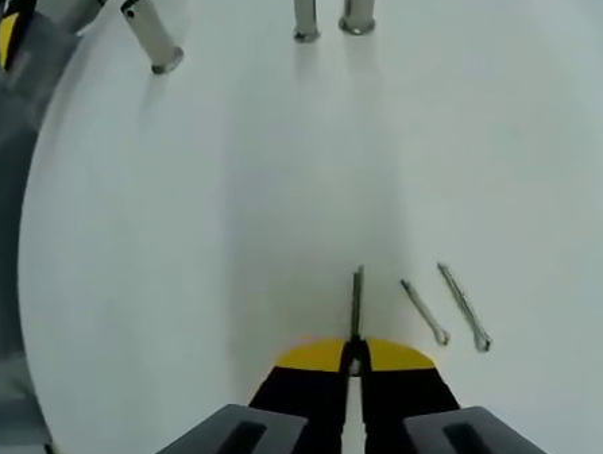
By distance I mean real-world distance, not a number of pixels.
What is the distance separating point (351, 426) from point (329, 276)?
7.7 centimetres

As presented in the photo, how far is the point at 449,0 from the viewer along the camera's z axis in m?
0.166

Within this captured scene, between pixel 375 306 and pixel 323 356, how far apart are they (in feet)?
0.127

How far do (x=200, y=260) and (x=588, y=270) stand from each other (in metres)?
0.232

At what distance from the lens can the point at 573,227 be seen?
11.9cm

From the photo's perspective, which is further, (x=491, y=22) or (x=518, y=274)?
(x=491, y=22)

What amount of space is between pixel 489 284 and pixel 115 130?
25.2cm

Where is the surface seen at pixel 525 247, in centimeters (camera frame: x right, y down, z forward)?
(12.0, 1.3, 12.2)

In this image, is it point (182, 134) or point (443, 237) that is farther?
point (182, 134)

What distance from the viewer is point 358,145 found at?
0.143m

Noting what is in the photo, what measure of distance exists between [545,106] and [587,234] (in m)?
0.098

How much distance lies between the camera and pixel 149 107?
0.544 ft

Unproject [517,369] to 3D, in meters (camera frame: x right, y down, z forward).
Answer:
(0.112, 0.080, 0.108)

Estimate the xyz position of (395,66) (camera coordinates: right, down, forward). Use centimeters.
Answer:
(5.6, -10.0, 15.3)

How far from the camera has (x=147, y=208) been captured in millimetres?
149

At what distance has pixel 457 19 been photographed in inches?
6.30

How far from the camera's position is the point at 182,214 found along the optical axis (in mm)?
146

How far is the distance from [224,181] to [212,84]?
0.071 meters

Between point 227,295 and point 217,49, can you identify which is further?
point 217,49

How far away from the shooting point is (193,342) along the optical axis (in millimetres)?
131

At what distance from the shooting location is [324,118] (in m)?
0.149
